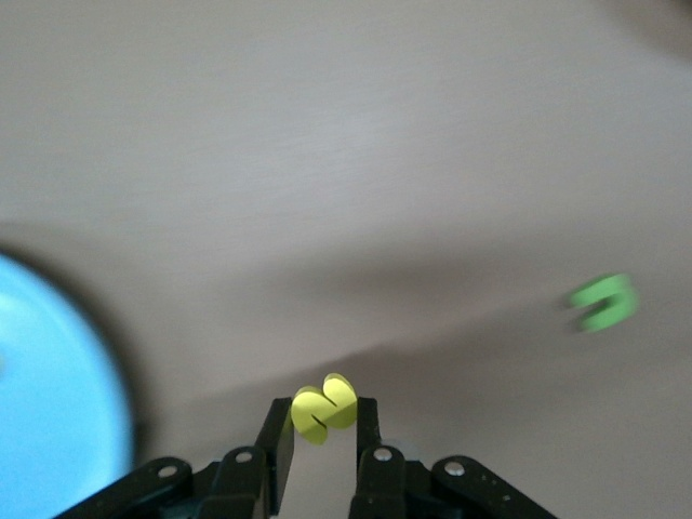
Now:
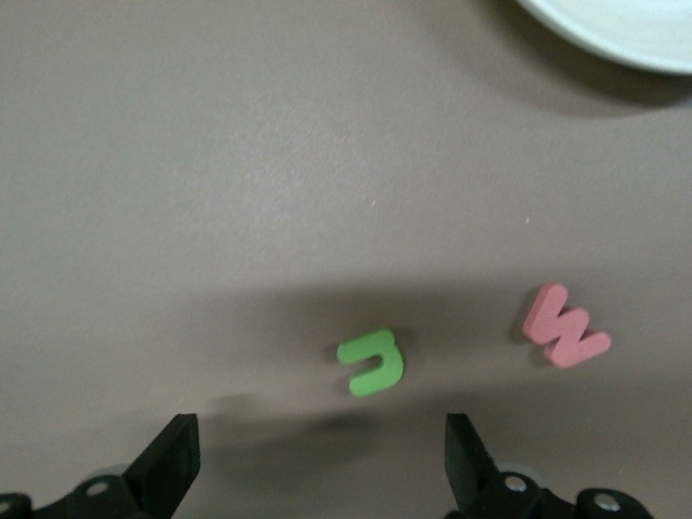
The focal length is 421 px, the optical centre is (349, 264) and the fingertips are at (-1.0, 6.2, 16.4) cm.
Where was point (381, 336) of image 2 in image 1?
[612, 281]
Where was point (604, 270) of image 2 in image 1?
out of view
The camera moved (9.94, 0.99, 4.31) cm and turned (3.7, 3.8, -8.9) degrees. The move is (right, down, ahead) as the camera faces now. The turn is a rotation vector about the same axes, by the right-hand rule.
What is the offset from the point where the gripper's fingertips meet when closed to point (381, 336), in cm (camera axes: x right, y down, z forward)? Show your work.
In image 1: (612, 281)
Lens distortion: small
Without the rotation = (612, 281) rotated by (-3.7, -3.8, 8.9) degrees = (569, 344)
Parallax in x = 569 - 381 = 188 px
Pixels from centre = 569 - 349 = 220 px
Depth = (focal length * move right - pixels from centre * move ahead) / parallax = (421 * 9.94 - 220 * 4.31) / 188 = (4184.74 - 948.2) / 188 = 3236.54 / 188 = 17.2 cm
Right of the camera = (x - centre x) * depth / focal length = (381 - 349) * 17.2 / 421 = 1.3 cm
Down from the camera = (y - centre y) * depth / focal length = (336 - 264) * 17.2 / 421 = 2.9 cm
Offset = (right, down, depth) - fingertips = (1.3, 2.9, 17.2) - (-1.0, 6.2, 16.4) = (2.3, -3.3, 0.8) cm
Is that point where the fingertips would close? no
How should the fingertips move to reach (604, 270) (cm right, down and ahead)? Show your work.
In image 1: out of view, so can't triangulate
Depth ~ 17.6 cm
Right of the camera = (x - centre x) * depth / focal length = (604 - 349) * 17.6 / 421 = 10.7 cm
Down from the camera = (y - centre y) * depth / focal length = (270 - 264) * 17.6 / 421 = 0.3 cm
Offset = (right, down, depth) - fingertips = (10.7, 0.3, 17.6) - (-1.0, 6.2, 16.4) = (11.7, -5.9, 1.2) cm
Is that point where the fingertips would close? no
